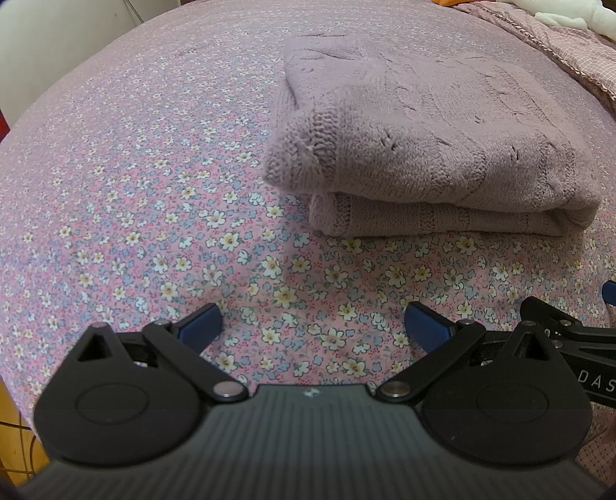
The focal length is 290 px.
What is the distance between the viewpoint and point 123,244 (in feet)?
0.577

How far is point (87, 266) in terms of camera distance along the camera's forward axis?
0.166 meters

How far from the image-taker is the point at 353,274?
0.167 meters

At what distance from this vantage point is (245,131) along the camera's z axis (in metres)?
0.228

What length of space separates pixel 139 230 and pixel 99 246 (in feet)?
0.131

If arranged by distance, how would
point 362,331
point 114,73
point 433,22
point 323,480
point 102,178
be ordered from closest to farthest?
point 323,480, point 362,331, point 102,178, point 114,73, point 433,22

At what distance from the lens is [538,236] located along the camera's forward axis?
179 mm

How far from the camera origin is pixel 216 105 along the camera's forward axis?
0.256m

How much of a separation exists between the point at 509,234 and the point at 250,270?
0.187m

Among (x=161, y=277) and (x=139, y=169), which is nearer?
(x=161, y=277)

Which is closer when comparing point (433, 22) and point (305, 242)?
point (305, 242)

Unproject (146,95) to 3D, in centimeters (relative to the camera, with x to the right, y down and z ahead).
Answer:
(-21.9, -19.1, 29.8)

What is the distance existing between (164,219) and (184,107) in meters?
0.150

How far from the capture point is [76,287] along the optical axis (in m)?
0.157

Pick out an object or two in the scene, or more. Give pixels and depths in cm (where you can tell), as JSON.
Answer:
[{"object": "mauve knitted sweater", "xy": [427, 153]}, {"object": "floral bedsheet", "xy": [134, 215], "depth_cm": 18.8}]

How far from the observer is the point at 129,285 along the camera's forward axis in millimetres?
160

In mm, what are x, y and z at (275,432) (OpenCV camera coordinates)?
(-7, 38, 47)

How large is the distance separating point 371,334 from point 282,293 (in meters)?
0.055
